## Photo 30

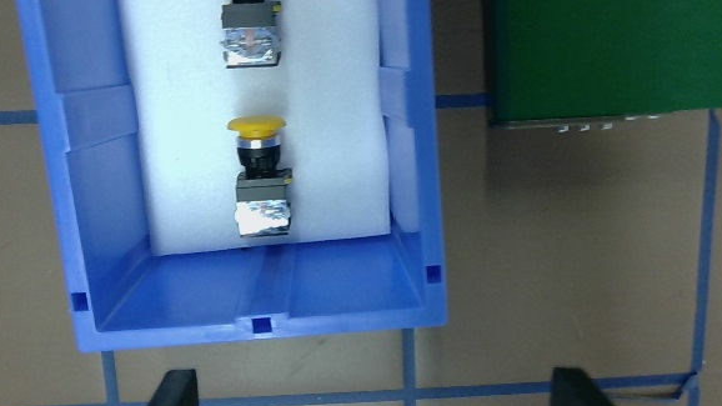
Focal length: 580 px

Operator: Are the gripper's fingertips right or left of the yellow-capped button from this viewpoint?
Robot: right
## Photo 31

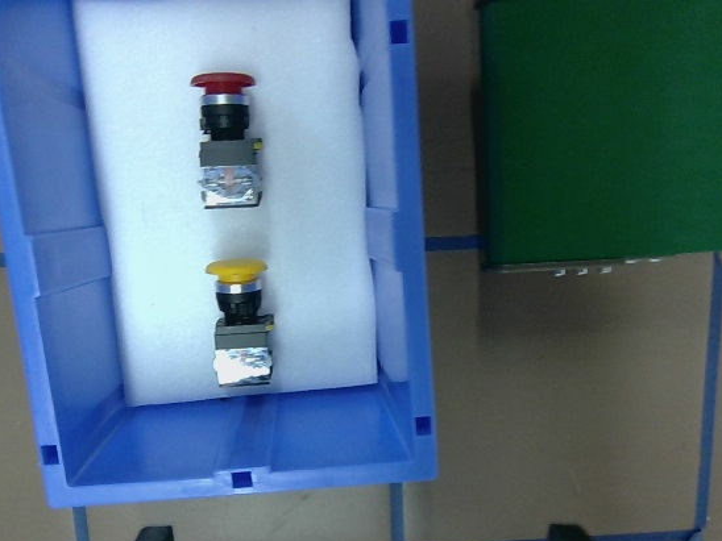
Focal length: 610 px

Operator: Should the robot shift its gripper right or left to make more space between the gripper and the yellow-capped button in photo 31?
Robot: right
